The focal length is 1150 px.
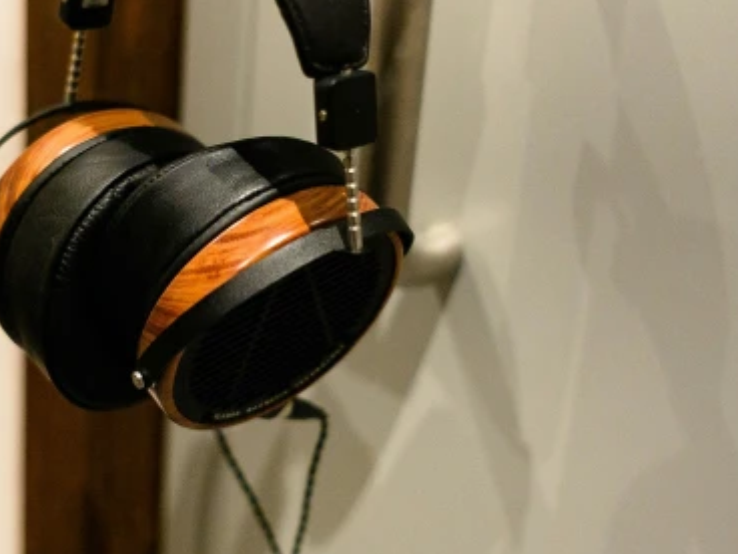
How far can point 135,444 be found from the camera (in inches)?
33.5

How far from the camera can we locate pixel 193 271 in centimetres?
46

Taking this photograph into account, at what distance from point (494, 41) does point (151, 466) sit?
0.44 m

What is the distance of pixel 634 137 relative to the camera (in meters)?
0.57

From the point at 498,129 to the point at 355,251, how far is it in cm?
19

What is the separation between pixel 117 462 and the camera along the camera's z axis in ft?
2.77

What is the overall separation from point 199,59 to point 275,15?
8cm

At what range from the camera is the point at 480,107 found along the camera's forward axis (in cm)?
63

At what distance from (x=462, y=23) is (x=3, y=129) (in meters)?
0.36

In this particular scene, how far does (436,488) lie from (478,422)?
59 mm

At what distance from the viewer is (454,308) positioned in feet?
2.18

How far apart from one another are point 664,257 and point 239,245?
0.23 m

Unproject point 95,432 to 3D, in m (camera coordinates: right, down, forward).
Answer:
(-0.20, 0.11, 0.82)

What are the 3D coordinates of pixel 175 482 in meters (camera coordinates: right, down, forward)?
(-0.15, 0.16, 0.88)

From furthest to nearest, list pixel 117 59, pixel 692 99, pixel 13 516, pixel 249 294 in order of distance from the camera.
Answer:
pixel 13 516 → pixel 117 59 → pixel 692 99 → pixel 249 294

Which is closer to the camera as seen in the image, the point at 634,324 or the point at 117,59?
the point at 634,324

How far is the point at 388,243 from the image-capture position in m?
0.50

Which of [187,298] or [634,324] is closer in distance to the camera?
[187,298]

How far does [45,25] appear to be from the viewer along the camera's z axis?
720 mm

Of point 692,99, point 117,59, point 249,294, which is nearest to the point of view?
point 249,294

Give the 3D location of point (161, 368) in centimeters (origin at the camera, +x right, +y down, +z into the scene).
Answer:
(-9, 4, 47)

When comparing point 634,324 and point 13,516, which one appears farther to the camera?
point 13,516

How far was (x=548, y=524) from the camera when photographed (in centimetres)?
65
